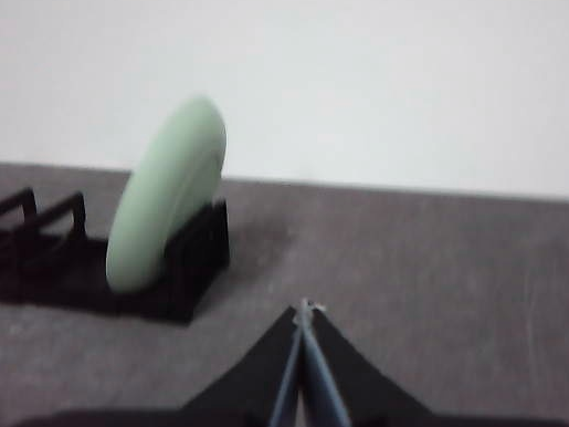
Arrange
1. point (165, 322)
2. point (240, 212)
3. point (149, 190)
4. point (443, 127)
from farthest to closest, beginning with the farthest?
point (443, 127)
point (240, 212)
point (165, 322)
point (149, 190)

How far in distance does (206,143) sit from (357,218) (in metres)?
0.30

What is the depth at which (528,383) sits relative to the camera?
37.4 cm

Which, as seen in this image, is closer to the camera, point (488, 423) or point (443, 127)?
point (488, 423)

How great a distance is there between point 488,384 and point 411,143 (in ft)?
1.47

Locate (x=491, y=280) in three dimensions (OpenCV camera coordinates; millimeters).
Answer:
(217, 70, 515)

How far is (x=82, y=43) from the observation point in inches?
31.46

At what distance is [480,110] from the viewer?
2.344 feet

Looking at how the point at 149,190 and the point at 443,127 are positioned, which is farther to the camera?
the point at 443,127

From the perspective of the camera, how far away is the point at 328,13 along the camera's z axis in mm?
711

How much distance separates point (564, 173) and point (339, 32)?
38.8cm

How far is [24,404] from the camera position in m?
0.37

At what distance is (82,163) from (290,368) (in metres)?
0.86

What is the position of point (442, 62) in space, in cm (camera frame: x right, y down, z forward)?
(22.4, -21.4, 70.2)

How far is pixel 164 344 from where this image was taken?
1.397 ft

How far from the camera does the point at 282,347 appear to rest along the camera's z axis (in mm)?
103

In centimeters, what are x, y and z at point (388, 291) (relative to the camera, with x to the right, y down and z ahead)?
(10.5, 7.9, 49.9)

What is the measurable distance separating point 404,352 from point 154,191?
0.24 m

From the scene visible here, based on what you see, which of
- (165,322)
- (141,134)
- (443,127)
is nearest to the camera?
(165,322)

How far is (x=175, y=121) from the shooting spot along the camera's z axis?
0.39 m

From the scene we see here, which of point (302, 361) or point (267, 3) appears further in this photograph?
point (267, 3)

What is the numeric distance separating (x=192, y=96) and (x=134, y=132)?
0.12m

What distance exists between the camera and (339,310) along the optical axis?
0.47m
